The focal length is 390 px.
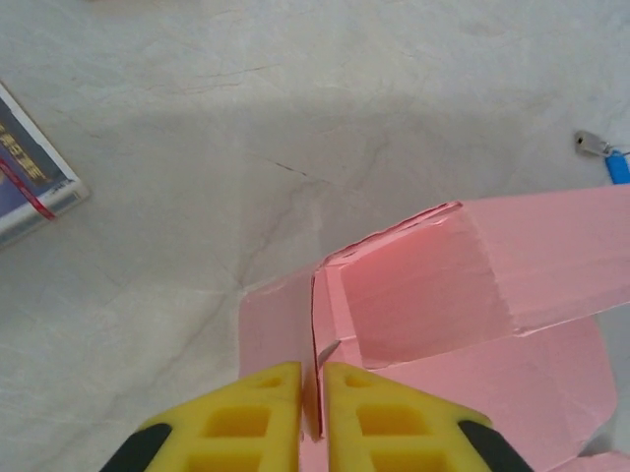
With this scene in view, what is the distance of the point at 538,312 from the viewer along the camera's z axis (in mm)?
98

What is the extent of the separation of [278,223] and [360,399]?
0.137m

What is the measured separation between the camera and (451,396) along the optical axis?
21.3cm

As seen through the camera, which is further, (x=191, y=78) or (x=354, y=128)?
(x=354, y=128)

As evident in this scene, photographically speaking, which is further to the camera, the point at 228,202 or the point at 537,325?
the point at 228,202

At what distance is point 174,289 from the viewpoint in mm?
177

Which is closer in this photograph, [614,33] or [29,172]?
[29,172]

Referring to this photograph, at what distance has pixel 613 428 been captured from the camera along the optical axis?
25.2 cm

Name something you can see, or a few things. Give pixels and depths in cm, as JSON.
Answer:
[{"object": "paper box", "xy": [472, 275], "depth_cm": 10.3}]

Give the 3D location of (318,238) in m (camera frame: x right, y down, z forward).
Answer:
(0.005, 0.001, 0.206)

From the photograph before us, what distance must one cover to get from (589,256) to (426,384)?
0.123m

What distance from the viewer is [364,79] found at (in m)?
0.237

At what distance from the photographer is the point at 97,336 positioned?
16.3 cm

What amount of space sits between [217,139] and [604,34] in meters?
0.361

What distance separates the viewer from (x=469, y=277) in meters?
0.104

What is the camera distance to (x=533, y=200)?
11.5 cm

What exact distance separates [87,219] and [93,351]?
0.057 metres

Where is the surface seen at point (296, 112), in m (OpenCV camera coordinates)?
(-0.007, -0.070, 0.217)
